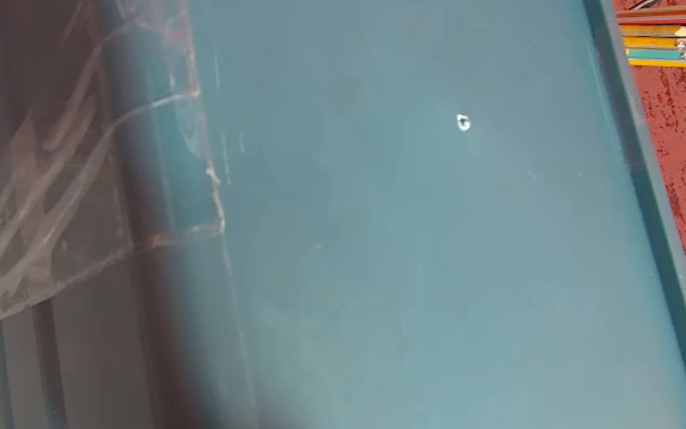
depth check: point 252,76 vs point 521,67, which is farther
Answer:
point 521,67
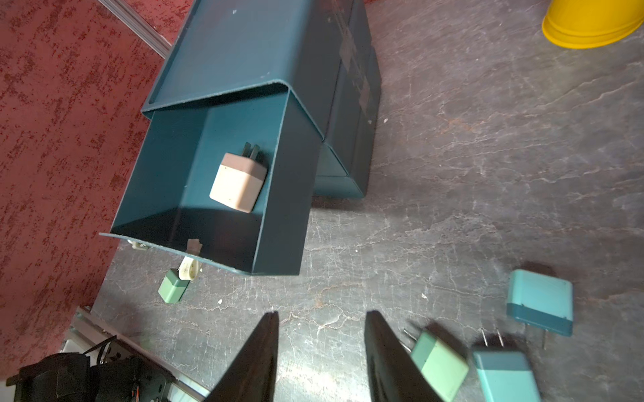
depth check: point 566,327 vs point 522,49, which is farther
Answer:
point 522,49
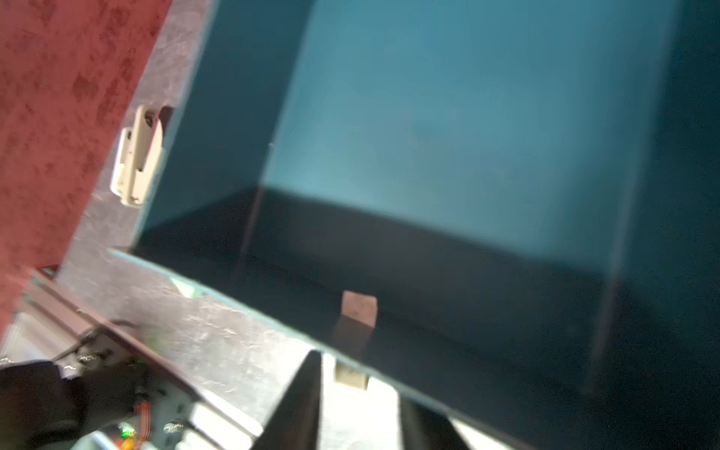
depth check: point 185,68 vs point 194,417, which is farther
Answer:
point 185,68
